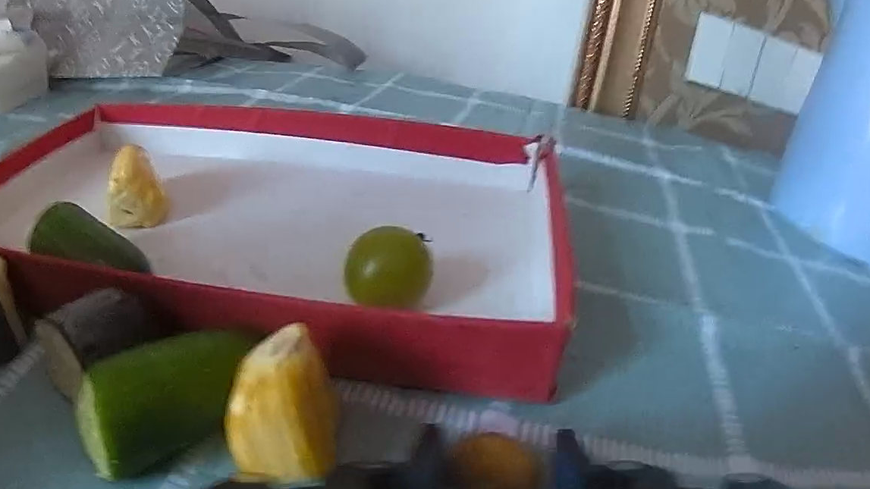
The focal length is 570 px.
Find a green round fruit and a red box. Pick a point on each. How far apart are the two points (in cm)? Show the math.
Green round fruit: at (387, 271), depth ≈ 21.3 cm
Red box: at (496, 353), depth ≈ 18.4 cm
Gap across the image ≈ 5.0 cm
Depth gap = 21.3 - 18.4 = 2.9 cm
Total distance = √(gap across the image² + depth gap²) = √(5.0² + 2.9²) = 5.8 cm
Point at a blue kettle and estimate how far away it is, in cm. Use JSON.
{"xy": [867, 165], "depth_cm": 37.4}
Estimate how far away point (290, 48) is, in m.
0.58
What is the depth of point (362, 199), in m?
0.31
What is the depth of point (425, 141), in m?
0.34
